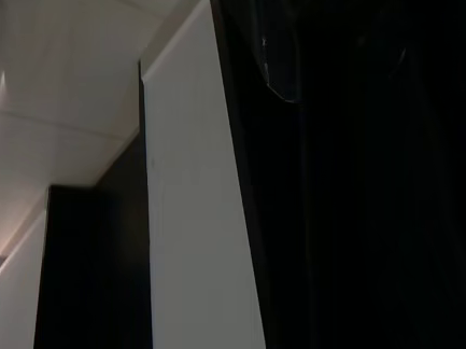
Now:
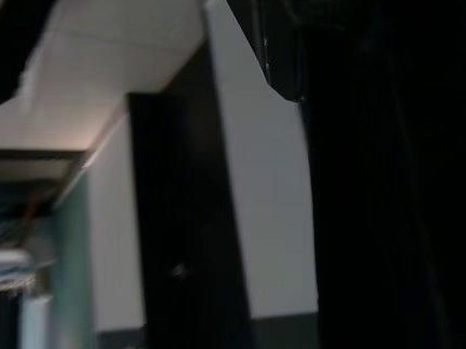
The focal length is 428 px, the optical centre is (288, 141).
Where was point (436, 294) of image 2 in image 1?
on the gripper
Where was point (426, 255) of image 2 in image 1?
on the gripper
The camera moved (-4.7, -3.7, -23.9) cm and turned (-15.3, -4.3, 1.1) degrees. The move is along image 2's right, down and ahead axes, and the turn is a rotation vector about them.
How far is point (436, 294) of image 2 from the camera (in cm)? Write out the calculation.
In image 1: it moves with the camera, so can't triangulate
Depth by eye ≈ 6.0 cm
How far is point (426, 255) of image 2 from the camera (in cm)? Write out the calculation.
In image 1: it moves with the camera, so can't triangulate
Depth by eye ≈ 6.1 cm
